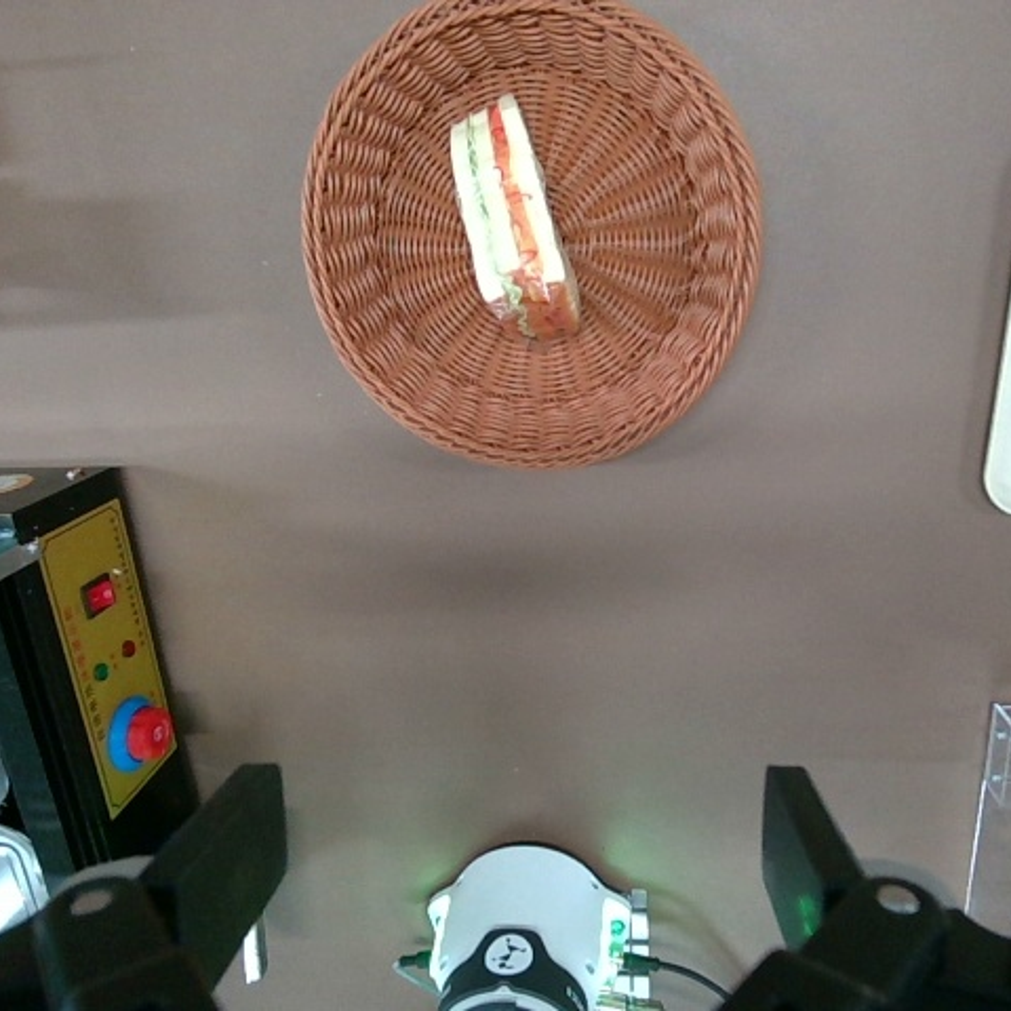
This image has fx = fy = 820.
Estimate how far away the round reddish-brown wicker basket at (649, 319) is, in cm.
52.2
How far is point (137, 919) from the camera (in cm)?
10.4
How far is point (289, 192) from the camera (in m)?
0.567
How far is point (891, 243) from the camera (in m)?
0.554
